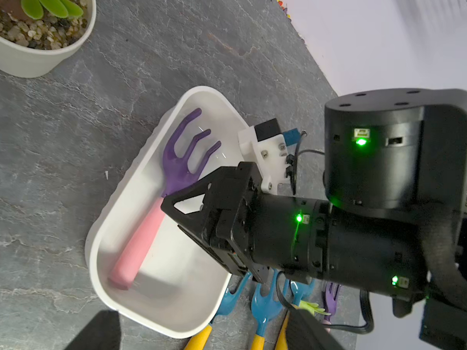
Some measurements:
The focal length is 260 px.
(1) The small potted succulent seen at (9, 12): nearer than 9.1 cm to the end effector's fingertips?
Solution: no
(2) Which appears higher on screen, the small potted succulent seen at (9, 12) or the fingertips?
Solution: the small potted succulent seen at (9, 12)
